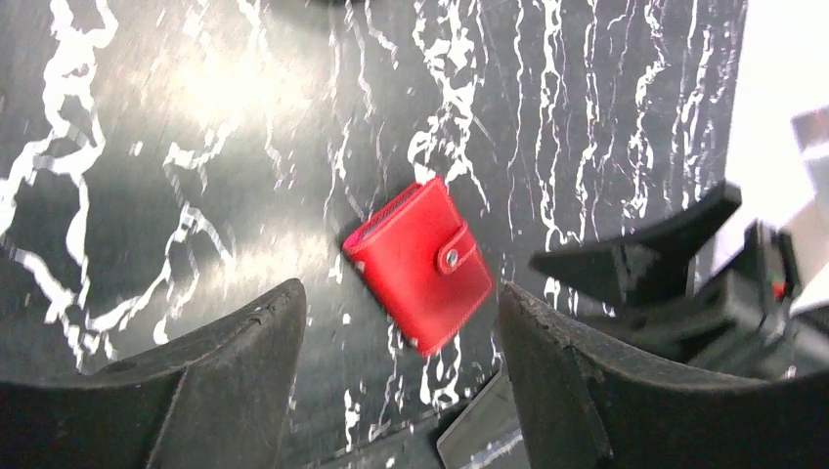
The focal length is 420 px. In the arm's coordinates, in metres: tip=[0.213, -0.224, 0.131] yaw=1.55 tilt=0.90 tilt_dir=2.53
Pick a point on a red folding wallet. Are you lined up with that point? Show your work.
Red folding wallet: pixel (413, 251)
Going straight down, the gripper lands at: (286, 240)
Offset right in the picture: about 0.076 m
Offset up in the picture: about -0.012 m
Picture right, in the arm's axes = (cos(yaw), sin(yaw)) = (cos(1.55), sin(1.55)) = (0.021, 1.000)
Picture up, in the arm's axes = (-sin(yaw), cos(yaw)) = (-1.000, 0.021)
Move = offset right * picture right + offset up * picture up = 0.076 * (0.021, 1.000) + (-0.012) * (-1.000, 0.021) = (0.014, 0.076) m
Goal = tip + move = (0.213, -0.224) + (0.014, 0.076) = (0.227, -0.148) m
Length of the move = sqrt(0.014^2 + 0.076^2) = 0.077 m
Lined up (within 0.02 m)? 0.077 >= 0.02, so no
